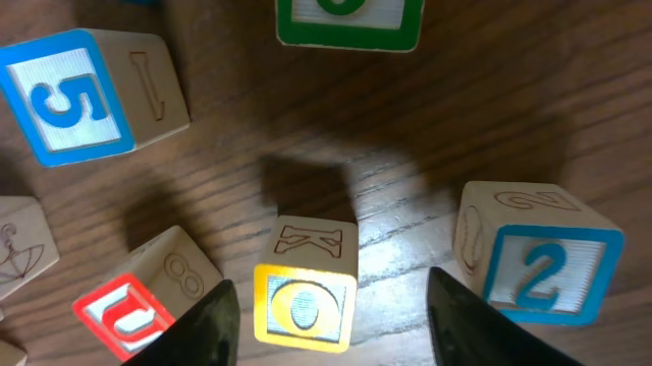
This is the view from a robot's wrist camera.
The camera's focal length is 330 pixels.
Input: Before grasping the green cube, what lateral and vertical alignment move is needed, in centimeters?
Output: 0.9 centimeters to the right, 7.2 centimeters up
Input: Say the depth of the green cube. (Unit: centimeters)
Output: ~6.9 centimeters
